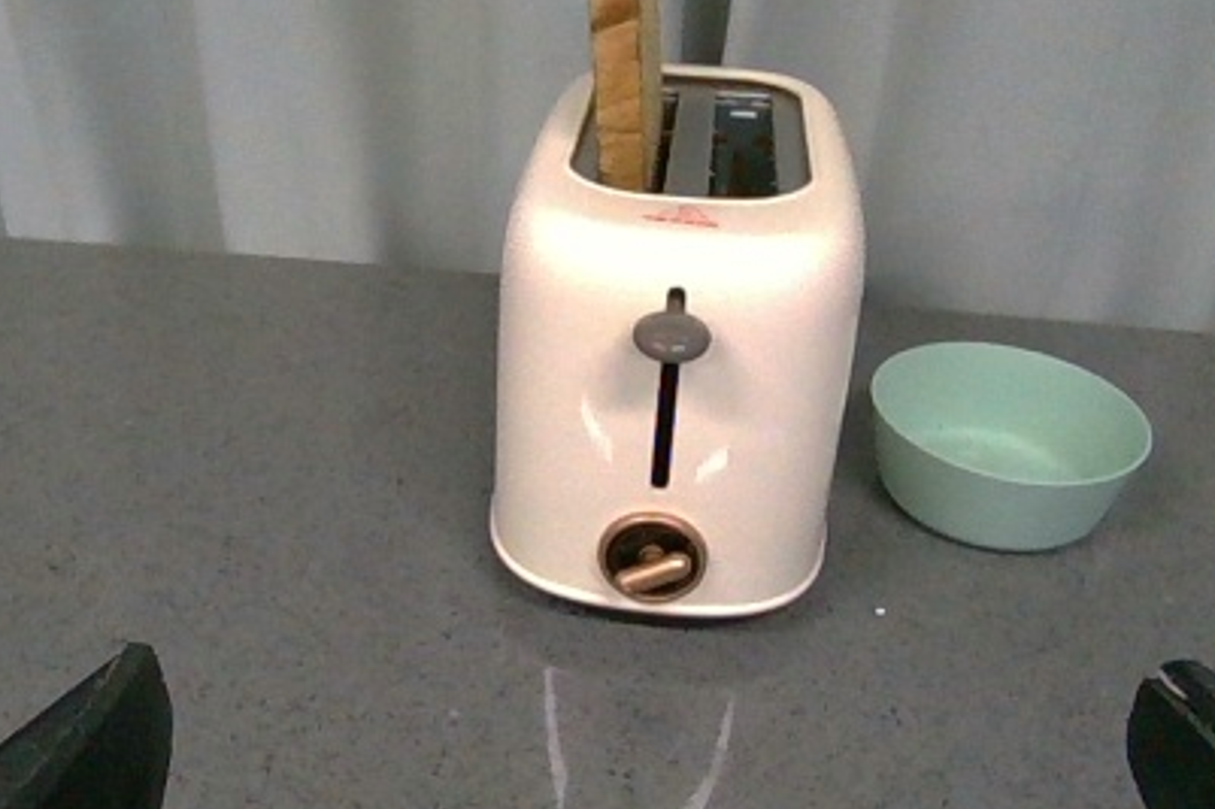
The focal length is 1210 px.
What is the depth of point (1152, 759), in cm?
9.9
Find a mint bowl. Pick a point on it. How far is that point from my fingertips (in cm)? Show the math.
Where the fingertips would meet: pixel (638, 696), depth ≈ 10.2 cm
Mint bowl: pixel (1007, 446), depth ≈ 59.0 cm
Forward = object depth − fingertip depth = 59.0 − 10.2 = 48.8 cm
Right of the fingertips ≈ 22.3 cm
Down from the fingertips ≈ -1.9 cm
Straight-line distance = √(forward² + right² + down²) = √(48.8² + 22.3² + (-1.9)²) = 53.7 cm
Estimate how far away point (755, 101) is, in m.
0.549
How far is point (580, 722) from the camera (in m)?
0.431
